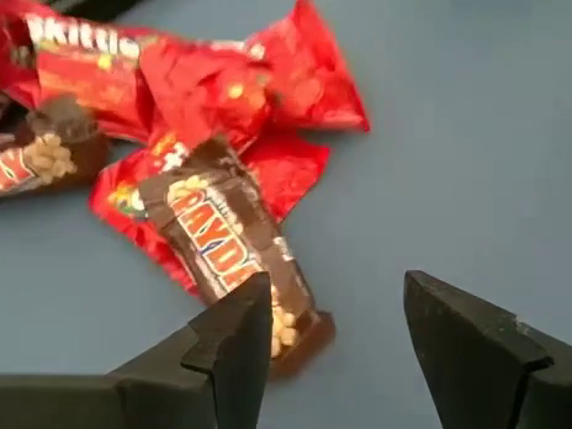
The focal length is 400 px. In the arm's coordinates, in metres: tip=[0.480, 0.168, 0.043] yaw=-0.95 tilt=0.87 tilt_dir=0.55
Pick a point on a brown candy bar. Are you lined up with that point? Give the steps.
Brown candy bar: at (224, 258)
Where the gripper would land if it went straight down: (322, 326)
Error right in the image ≈ -0.034 m
Error up in the image ≈ 0.021 m
Image right, in the arm's axes = (cos(yaw), sin(yaw)) = (cos(-0.95), sin(-0.95)) = (0.582, -0.813)
Image up, in the arm's axes = (-sin(yaw), cos(yaw)) = (0.813, 0.582)
Move = error right × image right + error up × image up = -0.034 × (0.582, -0.813) + 0.021 × (0.813, 0.582) = (-0.003, 0.040) m
Target = tip + move = (0.480, 0.168) + (-0.003, 0.040) = (0.477, 0.208) m
Distance to move = √((-0.003)² + 0.040²) = 0.040 m
Lined up (within 0.02 m)? 0.040 ≥ 0.02, so no
